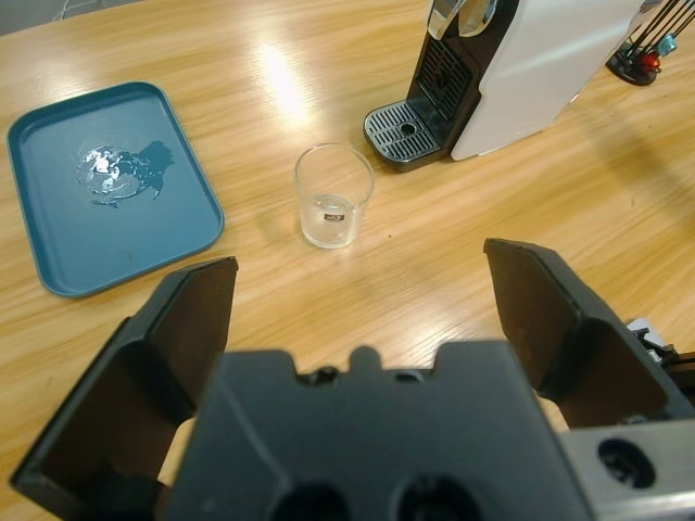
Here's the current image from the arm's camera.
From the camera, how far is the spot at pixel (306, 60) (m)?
About 0.436 m.
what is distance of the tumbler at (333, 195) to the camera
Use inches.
About 14.6 in.
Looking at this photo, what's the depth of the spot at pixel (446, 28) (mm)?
Roughly 282 mm from the viewpoint.
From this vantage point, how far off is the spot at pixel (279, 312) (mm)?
Its depth is about 317 mm.
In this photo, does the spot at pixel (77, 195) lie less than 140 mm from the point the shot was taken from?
no
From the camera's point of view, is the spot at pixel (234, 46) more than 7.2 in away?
yes
